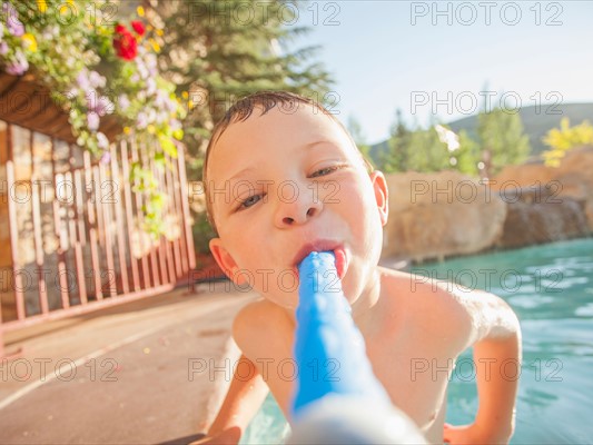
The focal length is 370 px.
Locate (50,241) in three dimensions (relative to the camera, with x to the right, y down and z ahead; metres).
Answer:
(-3.90, 0.31, 5.85)

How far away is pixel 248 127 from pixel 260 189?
214 millimetres

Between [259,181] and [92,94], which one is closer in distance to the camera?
[259,181]

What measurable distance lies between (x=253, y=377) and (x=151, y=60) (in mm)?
3740

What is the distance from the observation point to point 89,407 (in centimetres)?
160

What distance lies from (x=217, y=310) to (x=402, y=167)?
102 feet

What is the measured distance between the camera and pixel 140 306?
4.83 meters

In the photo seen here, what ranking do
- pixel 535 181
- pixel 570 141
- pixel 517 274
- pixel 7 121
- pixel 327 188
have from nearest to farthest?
pixel 327 188 → pixel 7 121 → pixel 517 274 → pixel 535 181 → pixel 570 141

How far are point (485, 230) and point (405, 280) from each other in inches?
452

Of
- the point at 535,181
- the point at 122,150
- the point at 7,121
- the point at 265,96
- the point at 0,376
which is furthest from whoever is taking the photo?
the point at 535,181

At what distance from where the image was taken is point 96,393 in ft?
5.80

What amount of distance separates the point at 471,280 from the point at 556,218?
24.3 ft

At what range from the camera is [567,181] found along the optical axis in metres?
15.2

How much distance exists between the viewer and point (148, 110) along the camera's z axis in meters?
4.08

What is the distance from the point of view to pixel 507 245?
1144 cm

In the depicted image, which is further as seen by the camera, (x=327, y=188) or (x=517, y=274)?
(x=517, y=274)

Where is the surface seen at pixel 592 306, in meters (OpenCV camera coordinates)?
(3.23, 0.92, 4.02)

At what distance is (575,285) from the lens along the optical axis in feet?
16.6

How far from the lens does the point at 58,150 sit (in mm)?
6255

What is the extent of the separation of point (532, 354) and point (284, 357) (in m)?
2.88

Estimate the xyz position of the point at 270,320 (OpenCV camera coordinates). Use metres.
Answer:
(-0.10, 0.39, 1.47)

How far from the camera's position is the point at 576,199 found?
13104 millimetres

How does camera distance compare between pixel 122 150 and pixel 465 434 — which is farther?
pixel 122 150
